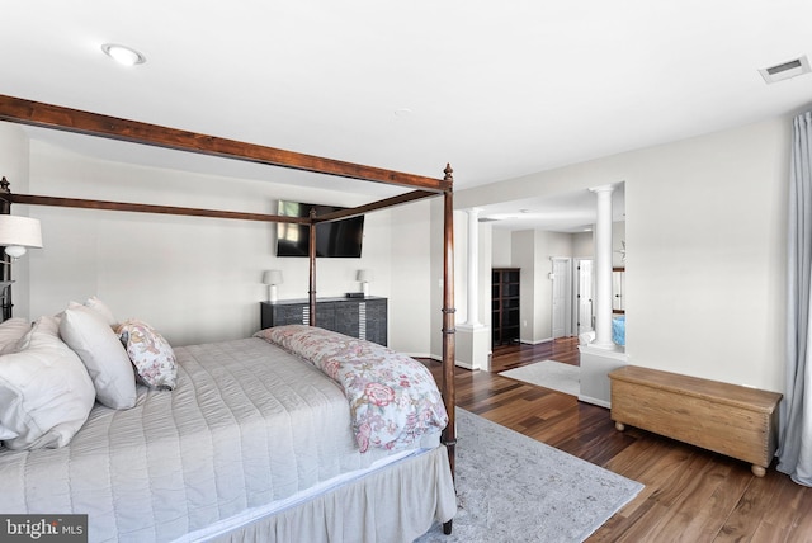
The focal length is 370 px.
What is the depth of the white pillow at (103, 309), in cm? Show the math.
Opposite edges: (87, 298), (117, 323)
Physical size ≈ 23.1 cm
Size in pixels = √((117 − 87)² + (323 − 298)²) = 39 px
Depth = focal length × physical size / size in pixels = 370 × 23.1 / 39 = 219.2 cm
